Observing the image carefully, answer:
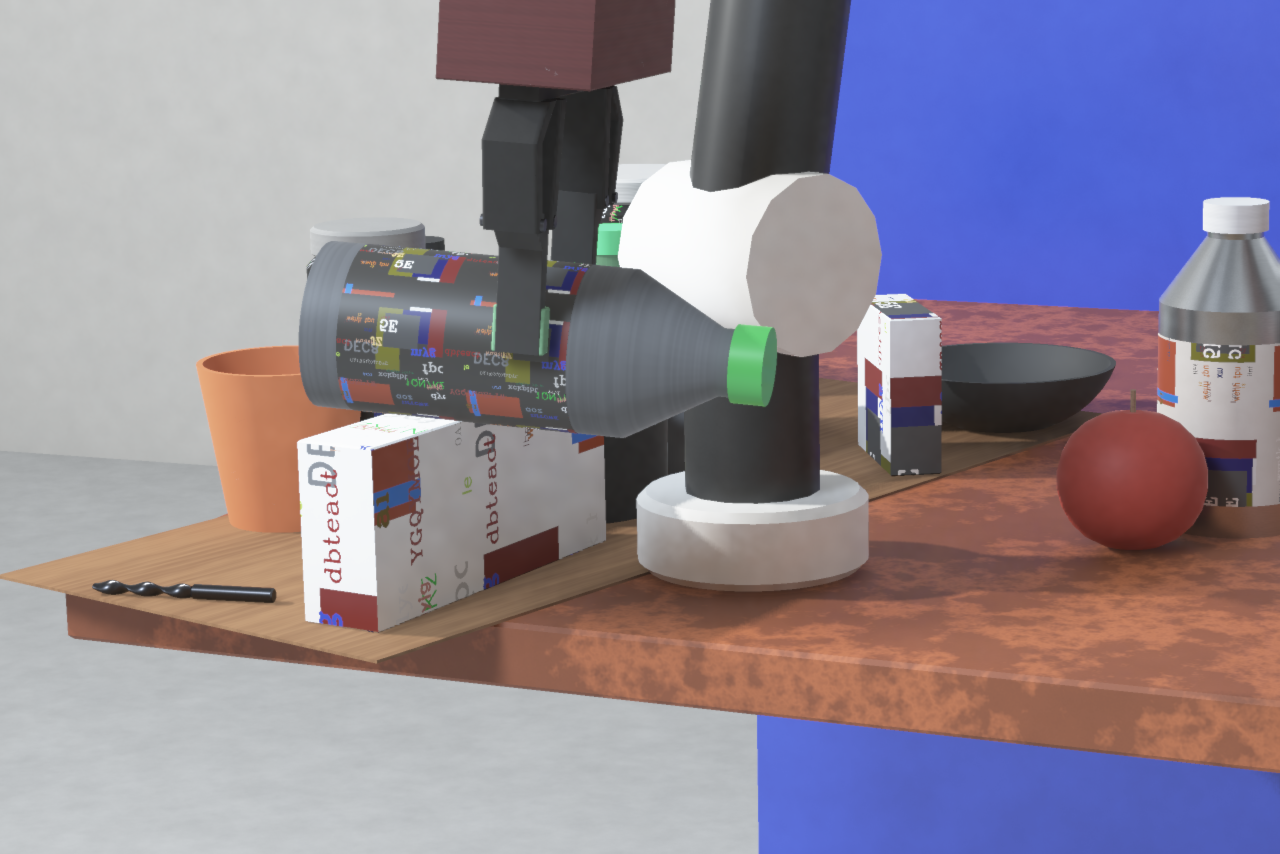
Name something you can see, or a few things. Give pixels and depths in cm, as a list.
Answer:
- box (900, 386): 150.6 cm

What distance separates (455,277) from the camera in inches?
44.41

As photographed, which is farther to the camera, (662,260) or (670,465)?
(670,465)

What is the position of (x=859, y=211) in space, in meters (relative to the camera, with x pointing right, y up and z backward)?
(0.095, 0.094, -1.298)

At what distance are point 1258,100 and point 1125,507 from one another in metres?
0.681

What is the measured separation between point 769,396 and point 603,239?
18.79 inches

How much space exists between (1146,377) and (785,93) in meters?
0.551

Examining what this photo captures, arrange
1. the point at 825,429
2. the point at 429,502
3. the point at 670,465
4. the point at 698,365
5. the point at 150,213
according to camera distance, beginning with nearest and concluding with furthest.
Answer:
the point at 698,365 < the point at 429,502 < the point at 670,465 < the point at 825,429 < the point at 150,213

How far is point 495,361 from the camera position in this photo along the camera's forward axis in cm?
111.7

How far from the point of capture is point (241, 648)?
4.331 feet

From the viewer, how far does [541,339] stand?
1103 mm

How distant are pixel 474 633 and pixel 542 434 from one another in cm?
11.2

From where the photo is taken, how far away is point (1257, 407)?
53.81 inches

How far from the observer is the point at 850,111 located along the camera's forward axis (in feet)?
6.744

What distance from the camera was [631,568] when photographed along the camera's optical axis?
134.3 centimetres

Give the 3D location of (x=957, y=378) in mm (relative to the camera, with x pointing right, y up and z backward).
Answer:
(178, 27, -1681)

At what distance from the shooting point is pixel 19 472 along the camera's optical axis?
16.708ft

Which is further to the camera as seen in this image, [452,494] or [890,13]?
[890,13]
